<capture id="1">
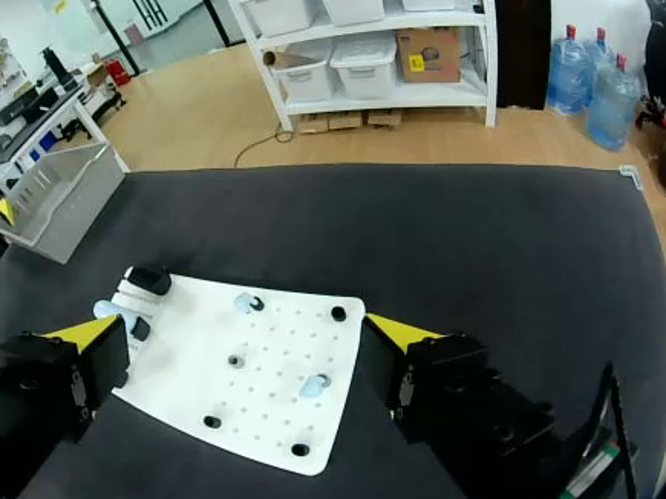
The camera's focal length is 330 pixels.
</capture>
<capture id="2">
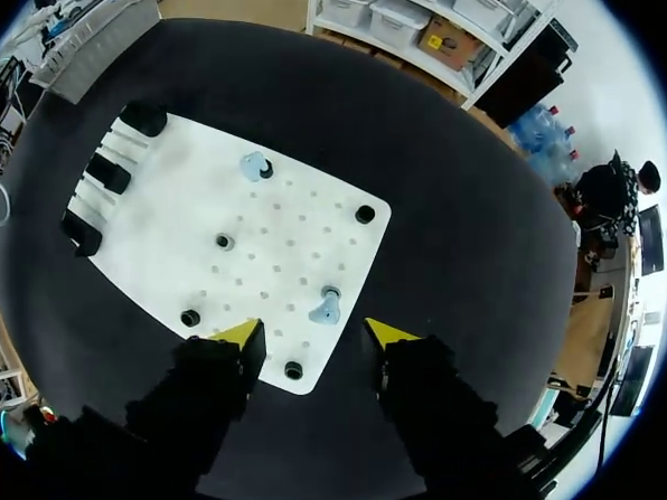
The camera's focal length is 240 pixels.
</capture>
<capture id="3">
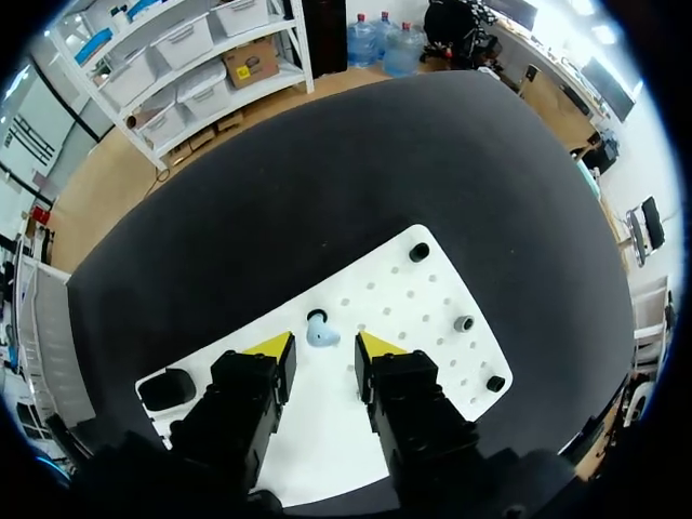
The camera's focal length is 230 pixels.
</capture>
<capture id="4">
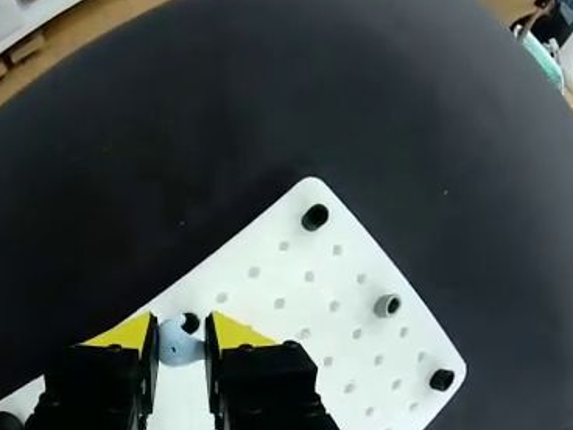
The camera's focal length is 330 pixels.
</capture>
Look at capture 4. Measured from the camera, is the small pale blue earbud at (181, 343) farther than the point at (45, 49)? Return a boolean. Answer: false
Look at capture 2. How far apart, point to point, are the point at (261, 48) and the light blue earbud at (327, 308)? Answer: 1 ft
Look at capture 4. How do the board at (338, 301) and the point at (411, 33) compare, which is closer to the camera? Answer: the board at (338, 301)
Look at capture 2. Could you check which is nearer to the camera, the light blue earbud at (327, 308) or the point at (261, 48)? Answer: the light blue earbud at (327, 308)
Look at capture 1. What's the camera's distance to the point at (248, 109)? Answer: 7 ft
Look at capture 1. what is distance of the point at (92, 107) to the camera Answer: 9 ft
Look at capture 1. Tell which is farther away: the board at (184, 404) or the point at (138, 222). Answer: the point at (138, 222)
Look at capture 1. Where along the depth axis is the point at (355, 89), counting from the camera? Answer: 5 ft
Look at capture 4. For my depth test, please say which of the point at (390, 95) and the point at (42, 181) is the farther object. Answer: the point at (390, 95)
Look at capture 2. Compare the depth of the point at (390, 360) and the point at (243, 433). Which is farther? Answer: the point at (243, 433)
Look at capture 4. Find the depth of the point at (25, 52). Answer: 3 ft
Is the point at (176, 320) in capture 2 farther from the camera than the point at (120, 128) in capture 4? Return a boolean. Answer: false
